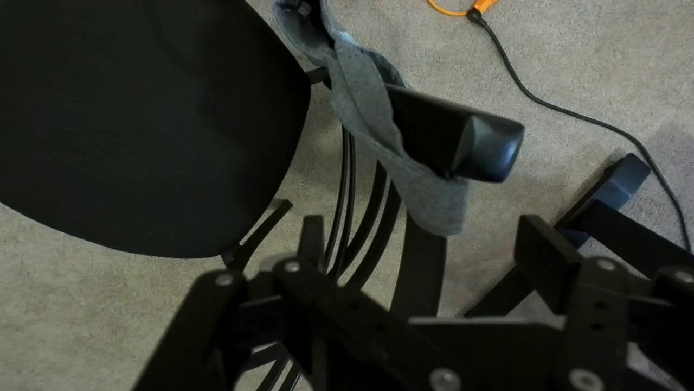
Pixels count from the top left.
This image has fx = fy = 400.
Which object, the point at (288, 275) or the point at (352, 350), has more distance to the camera? Return JSON. -> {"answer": "point at (288, 275)"}
Is the point at (326, 277) or the point at (63, 375) the nearer one? Return JSON. -> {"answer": "point at (326, 277)"}
Quick check: how far is the point at (63, 375) from the point at (323, 294)? (Unit: inches) Return JSON. -> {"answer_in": 64}
So how far away from us is the point at (323, 294) in this picture? (Unit: inches) Return JSON. -> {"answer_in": 4}
which one is more distant the point at (479, 114) or the point at (214, 237)
Return JSON. -> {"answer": "point at (214, 237)"}
How far from the point at (214, 237) is the point at (288, 275)? (Unit: inches) Return JSON. -> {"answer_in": 22}
